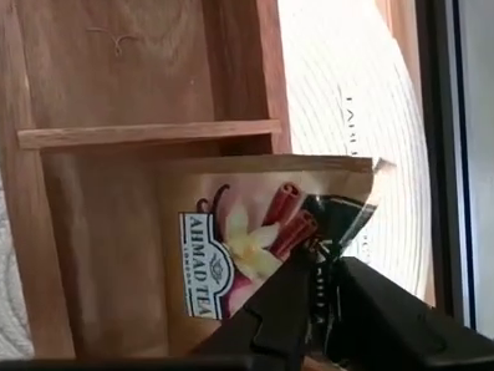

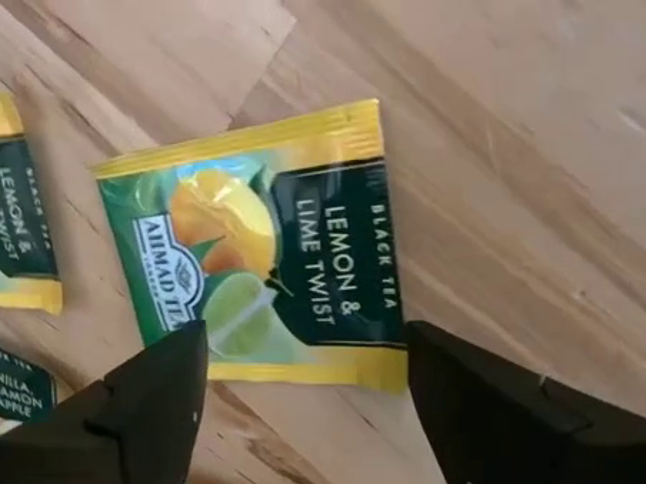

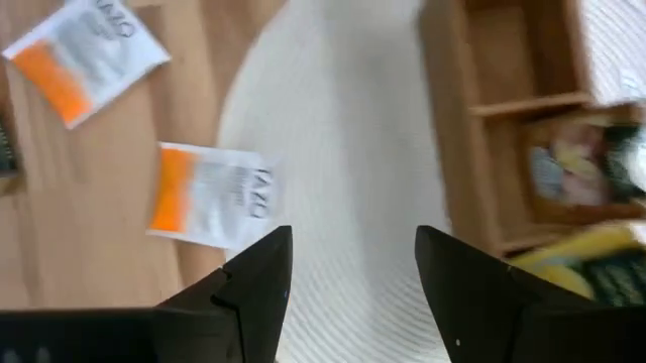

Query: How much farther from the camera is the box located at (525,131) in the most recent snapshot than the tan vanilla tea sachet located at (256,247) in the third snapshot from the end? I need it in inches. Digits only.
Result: 4.1
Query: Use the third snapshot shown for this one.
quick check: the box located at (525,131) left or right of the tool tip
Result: right
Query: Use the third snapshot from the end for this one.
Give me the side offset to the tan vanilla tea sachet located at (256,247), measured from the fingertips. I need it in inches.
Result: left by 0.8
